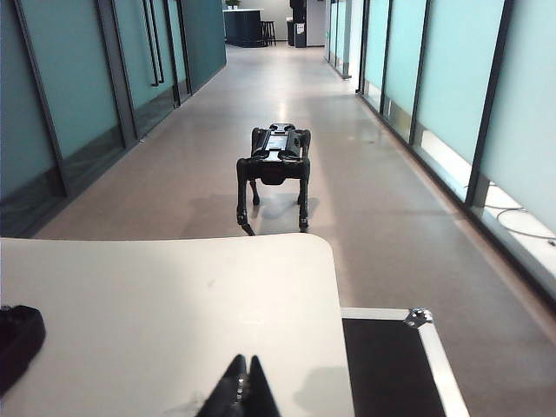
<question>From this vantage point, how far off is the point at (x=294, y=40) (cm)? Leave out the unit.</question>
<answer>754.7</answer>
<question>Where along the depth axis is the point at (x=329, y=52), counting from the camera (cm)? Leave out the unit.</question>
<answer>674.6</answer>
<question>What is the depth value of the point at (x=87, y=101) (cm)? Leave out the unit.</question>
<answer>264.0</answer>
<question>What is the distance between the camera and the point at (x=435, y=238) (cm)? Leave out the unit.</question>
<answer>195.9</answer>
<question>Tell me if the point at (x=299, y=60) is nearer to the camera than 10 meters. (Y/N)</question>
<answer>Y</answer>
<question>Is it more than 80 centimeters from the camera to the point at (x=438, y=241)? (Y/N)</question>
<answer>Y</answer>
